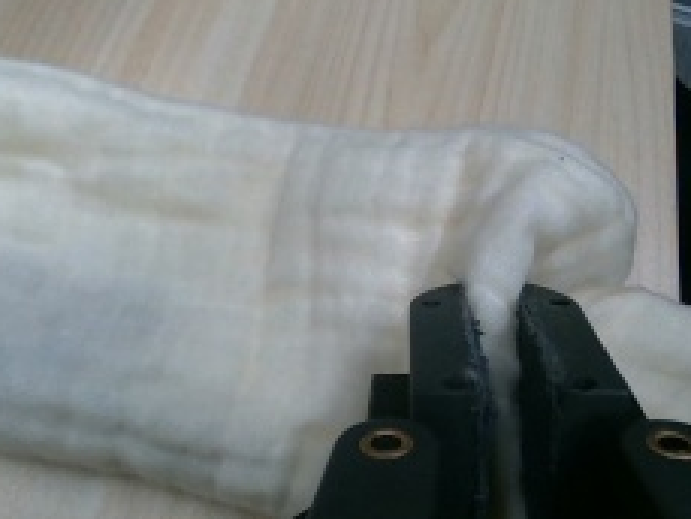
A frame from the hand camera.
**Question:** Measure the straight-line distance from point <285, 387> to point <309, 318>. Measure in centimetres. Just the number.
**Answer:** 1.1

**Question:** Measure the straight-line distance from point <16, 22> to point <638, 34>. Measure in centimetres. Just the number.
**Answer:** 15.7

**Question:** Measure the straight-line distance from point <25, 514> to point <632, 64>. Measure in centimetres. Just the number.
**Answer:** 17.2

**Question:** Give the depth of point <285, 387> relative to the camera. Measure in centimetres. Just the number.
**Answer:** 9.7

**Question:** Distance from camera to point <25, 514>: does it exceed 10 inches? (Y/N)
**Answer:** N

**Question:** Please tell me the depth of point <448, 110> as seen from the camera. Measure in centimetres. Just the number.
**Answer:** 16.1

